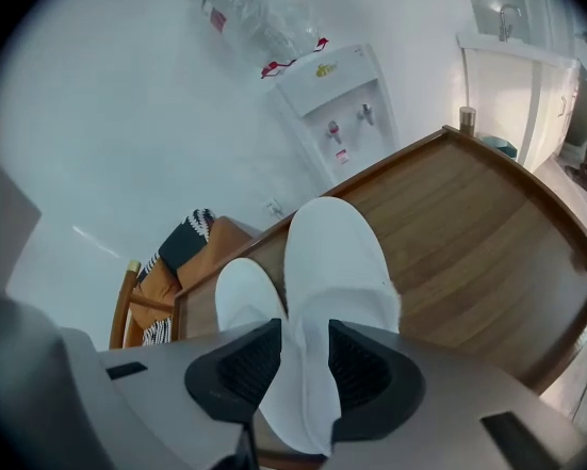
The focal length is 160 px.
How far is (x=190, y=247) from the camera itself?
864 mm

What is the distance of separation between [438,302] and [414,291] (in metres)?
0.02

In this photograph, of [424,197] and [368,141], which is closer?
[424,197]

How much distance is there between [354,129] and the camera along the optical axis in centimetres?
39.7

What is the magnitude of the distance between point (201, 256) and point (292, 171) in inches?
26.34

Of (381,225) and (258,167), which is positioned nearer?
(381,225)

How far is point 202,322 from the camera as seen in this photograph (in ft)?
0.84

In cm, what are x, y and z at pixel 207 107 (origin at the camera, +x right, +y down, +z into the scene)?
(-34.1, -49.8, 50.0)

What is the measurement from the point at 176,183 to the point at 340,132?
0.77 meters

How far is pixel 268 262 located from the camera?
0.756 ft

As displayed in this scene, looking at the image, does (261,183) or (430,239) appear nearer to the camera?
(430,239)

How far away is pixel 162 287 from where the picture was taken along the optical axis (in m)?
0.88

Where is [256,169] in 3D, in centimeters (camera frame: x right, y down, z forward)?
(-17.7, -30.5, 72.3)

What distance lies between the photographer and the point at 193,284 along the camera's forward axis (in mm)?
320

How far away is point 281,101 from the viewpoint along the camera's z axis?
0.32 meters

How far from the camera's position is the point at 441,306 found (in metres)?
0.10

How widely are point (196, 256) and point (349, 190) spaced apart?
3.066ft
